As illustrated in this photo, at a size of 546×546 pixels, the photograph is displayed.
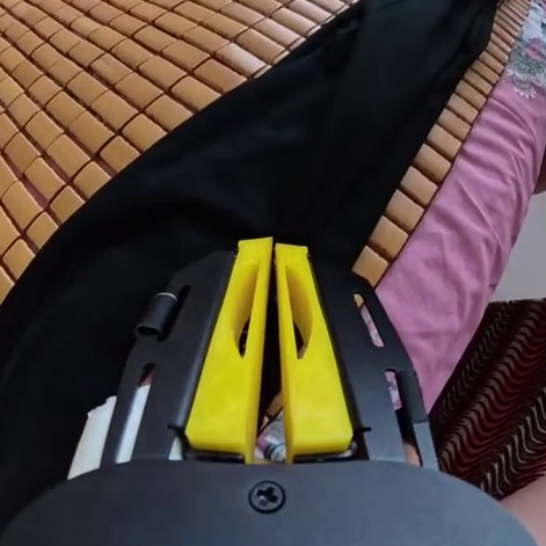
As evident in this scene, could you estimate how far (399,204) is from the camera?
0.216 meters

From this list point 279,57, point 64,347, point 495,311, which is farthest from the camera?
point 495,311

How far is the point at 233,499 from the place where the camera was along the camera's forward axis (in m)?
0.049

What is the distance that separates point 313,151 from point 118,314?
0.164 m

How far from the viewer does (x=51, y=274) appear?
0.632 feet

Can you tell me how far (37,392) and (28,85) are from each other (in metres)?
0.259

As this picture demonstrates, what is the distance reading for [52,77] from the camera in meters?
0.218

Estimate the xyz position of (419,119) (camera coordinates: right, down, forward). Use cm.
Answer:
(11.7, -12.0, 22.5)

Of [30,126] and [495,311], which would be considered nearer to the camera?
[30,126]

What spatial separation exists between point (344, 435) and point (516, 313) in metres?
0.552

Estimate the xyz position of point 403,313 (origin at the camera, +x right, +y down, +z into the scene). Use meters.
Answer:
(0.088, 0.028, 0.209)

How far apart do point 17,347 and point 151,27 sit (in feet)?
0.942

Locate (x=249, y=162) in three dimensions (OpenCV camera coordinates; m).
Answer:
(-0.015, -0.071, 0.203)

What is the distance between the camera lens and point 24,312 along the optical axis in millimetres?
188

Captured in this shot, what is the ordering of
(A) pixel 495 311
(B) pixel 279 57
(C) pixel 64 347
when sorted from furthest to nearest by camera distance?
(A) pixel 495 311, (B) pixel 279 57, (C) pixel 64 347

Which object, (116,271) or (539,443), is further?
(539,443)

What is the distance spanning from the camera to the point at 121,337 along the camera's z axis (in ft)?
0.624

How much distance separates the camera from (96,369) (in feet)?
0.606

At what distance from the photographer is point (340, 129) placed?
0.209m

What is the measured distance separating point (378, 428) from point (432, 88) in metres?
0.277

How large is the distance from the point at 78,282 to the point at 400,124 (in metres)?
0.257

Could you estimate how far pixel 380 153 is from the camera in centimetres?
21.6
